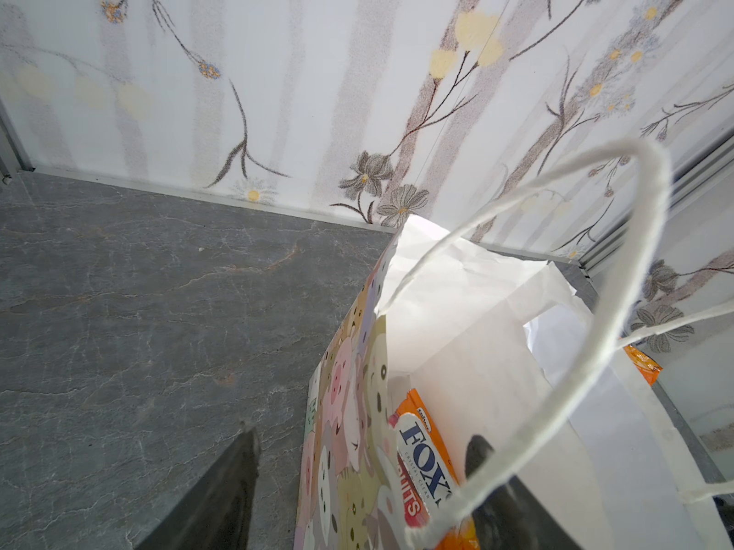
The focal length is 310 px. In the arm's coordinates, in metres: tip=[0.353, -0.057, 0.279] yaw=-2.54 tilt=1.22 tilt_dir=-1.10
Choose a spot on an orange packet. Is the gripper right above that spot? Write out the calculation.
Orange packet: pixel (430, 482)
Going straight down, the gripper lands at: (256, 528)
Error right in the picture ≈ 0.138 m
Error up in the picture ≈ 0.029 m
Picture right, in the arm's axes = (cos(yaw), sin(yaw)) = (cos(-2.54), sin(-2.54)) = (-0.824, -0.566)
Picture up, in the arm's axes = (-sin(yaw), cos(yaw)) = (0.566, -0.824)
Move = error right * picture right + error up * picture up = 0.138 * (-0.824, -0.566) + 0.029 * (0.566, -0.824) = (-0.097, -0.102) m
Goal = tip + move = (0.353, -0.057) + (-0.097, -0.102) = (0.256, -0.159) m
Distance to move = sqrt((-0.097)^2 + (-0.102)^2) = 0.141 m
Lined up (within 0.02 m)? 0.141 >= 0.02, so no
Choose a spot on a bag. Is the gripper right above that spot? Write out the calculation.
Bag: pixel (467, 323)
Going straight down, the gripper lands at: (256, 528)
Error right in the picture ≈ 0.131 m
Error up in the picture ≈ 0.124 m
Picture right, in the arm's axes = (cos(yaw), sin(yaw)) = (cos(-2.54), sin(-2.54)) = (-0.824, -0.566)
Picture up, in the arm's axes = (-sin(yaw), cos(yaw)) = (0.566, -0.824)
Move = error right * picture right + error up * picture up = 0.131 * (-0.824, -0.566) + 0.124 * (0.566, -0.824) = (-0.038, -0.176) m
Goal = tip + move = (0.353, -0.057) + (-0.038, -0.176) = (0.315, -0.233) m
Distance to move = sqrt((-0.038)^2 + (-0.176)^2) = 0.180 m
Lined up (within 0.02 m)? 0.180 >= 0.02, so no
